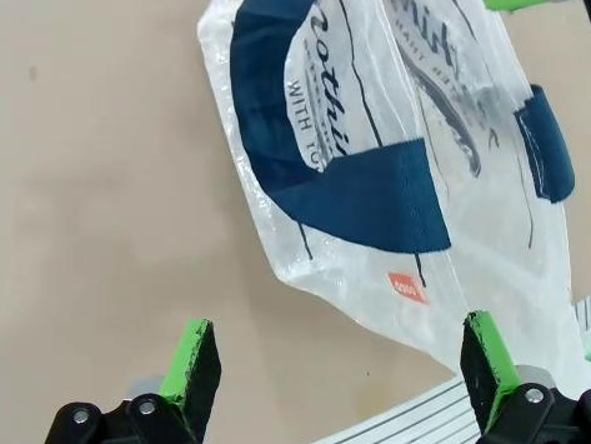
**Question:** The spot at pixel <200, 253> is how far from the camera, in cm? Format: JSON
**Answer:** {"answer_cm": 38.4}

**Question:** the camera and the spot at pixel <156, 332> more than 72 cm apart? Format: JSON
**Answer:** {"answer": false}

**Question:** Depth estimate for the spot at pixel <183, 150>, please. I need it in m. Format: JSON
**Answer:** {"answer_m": 0.376}

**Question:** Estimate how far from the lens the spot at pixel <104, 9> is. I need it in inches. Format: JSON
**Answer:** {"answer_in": 13.6}

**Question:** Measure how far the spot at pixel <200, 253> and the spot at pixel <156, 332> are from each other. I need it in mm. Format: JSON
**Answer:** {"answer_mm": 80}

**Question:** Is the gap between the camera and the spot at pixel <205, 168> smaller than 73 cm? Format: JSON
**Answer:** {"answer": true}

